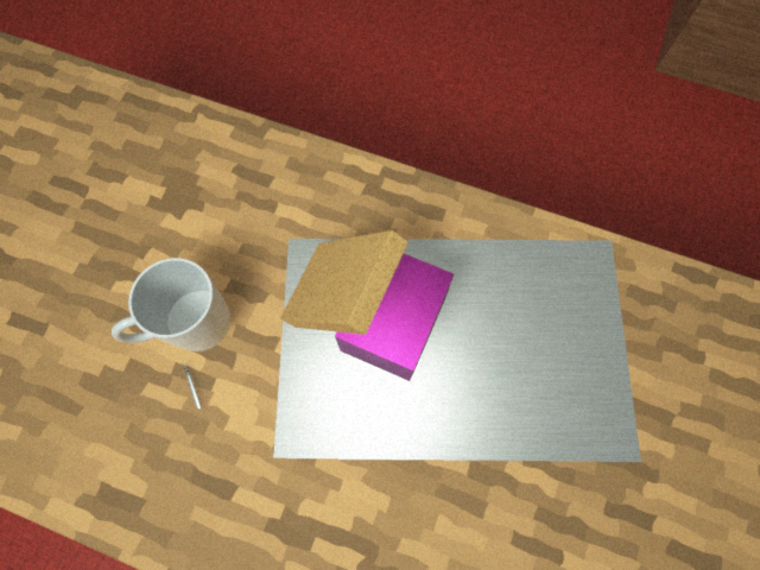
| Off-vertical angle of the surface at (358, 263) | 38 degrees |
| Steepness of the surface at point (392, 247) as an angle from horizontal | 37 degrees |
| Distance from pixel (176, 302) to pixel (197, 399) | 12 cm |
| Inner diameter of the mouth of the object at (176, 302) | 8 cm |
